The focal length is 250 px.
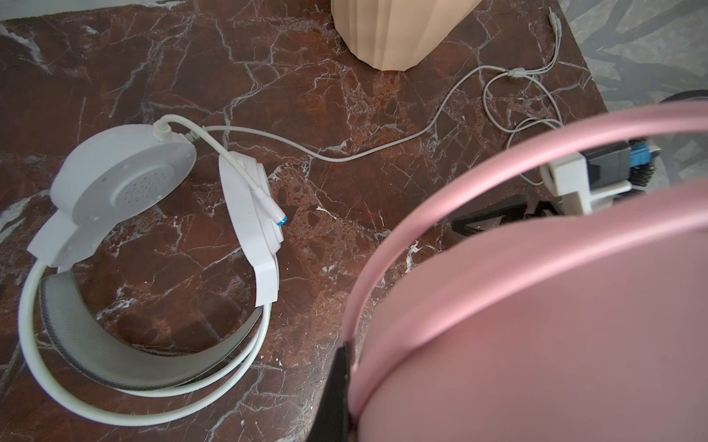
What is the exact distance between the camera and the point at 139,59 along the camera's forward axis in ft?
0.89

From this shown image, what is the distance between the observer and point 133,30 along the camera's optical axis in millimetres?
273

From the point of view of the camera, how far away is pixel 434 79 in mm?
379

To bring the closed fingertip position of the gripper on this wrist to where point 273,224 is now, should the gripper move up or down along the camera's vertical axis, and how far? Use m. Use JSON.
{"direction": "up", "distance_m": 0.047}

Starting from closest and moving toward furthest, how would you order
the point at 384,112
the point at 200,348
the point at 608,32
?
the point at 200,348 < the point at 384,112 < the point at 608,32

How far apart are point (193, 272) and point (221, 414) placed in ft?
0.44

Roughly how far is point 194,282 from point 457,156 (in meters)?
0.37

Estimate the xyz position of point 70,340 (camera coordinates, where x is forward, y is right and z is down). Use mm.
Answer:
(190, -217, 86)

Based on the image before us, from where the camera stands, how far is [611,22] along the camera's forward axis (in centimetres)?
49.3

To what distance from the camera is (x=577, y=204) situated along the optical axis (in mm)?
196

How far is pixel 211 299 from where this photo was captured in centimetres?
25.6

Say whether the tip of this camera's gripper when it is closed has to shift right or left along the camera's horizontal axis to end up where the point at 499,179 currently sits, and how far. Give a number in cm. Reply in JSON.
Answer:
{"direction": "right", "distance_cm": 3.5}

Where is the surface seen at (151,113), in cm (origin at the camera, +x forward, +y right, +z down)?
(26.6, -21.6, -10.7)

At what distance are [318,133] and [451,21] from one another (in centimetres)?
18.7

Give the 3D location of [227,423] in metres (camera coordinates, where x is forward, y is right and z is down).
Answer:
(0.245, -0.124, 0.188)

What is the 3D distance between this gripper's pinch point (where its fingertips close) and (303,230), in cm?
21.0

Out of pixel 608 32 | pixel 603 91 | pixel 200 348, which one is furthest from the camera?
pixel 603 91

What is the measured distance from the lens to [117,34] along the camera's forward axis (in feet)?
0.88

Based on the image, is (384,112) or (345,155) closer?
(345,155)

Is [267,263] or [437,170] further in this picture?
[437,170]

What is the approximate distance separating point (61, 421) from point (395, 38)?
18.59 inches

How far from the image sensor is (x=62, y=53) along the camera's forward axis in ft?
0.82

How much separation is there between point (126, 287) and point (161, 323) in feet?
0.15

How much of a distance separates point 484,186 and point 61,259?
0.29 metres

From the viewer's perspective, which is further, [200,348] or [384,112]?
[384,112]

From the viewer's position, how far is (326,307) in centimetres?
28.7

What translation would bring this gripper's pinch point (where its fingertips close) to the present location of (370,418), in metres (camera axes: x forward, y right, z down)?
(-0.034, 0.005, -0.006)
